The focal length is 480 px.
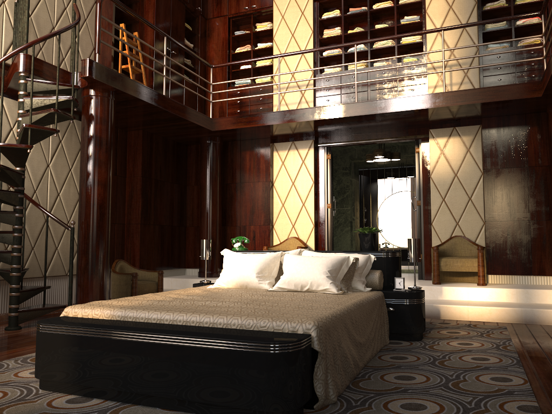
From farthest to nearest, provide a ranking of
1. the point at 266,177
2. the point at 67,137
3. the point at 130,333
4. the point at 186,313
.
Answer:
the point at 266,177
the point at 67,137
the point at 186,313
the point at 130,333

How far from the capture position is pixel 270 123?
5.94m

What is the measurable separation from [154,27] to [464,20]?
3.71 meters

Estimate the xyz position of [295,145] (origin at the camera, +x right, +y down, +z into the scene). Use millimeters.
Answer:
(271, -852, 6596)

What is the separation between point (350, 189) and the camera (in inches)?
312

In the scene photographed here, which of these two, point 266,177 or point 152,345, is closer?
point 152,345

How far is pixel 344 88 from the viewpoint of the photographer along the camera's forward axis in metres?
6.45

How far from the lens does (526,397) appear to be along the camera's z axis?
2201 millimetres

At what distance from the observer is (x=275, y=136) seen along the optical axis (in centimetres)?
658

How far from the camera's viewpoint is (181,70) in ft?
22.0

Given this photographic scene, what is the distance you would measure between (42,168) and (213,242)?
2.35 m

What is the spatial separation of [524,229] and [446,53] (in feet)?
7.63

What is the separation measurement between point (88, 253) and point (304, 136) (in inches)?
130

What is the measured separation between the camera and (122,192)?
614cm

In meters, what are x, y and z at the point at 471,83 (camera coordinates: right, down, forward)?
(2.37, -1.49, 5.79)

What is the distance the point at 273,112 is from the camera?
19.5ft

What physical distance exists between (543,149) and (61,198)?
538cm

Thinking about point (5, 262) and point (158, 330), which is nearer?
point (158, 330)

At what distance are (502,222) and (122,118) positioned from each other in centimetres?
457

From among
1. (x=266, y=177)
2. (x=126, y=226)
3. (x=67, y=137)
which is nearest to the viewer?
(x=67, y=137)

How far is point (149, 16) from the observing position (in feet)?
20.4

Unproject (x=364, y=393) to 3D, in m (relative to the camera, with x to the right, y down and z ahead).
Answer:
(0.42, 0.88, 2.27)

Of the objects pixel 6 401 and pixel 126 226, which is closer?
pixel 6 401
